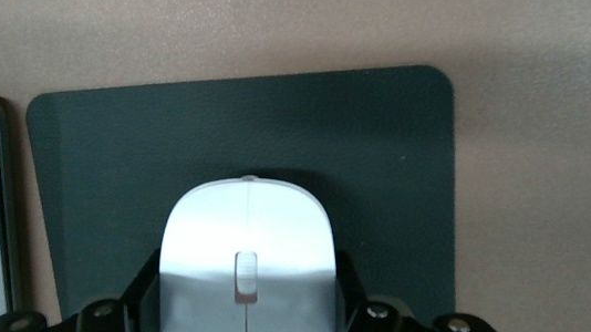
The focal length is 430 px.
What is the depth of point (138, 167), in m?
0.17
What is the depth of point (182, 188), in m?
0.17
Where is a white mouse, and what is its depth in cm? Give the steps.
Position in the image: (248, 260)
Edge pixels: (161, 281), (334, 281)
Apparent size = 334 - 161 = 173 px
True size ~ 5.4 cm
Distance = focal length * true size / apparent size = 430 * 5.4 / 173 = 13.4 cm
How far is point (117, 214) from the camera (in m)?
0.17
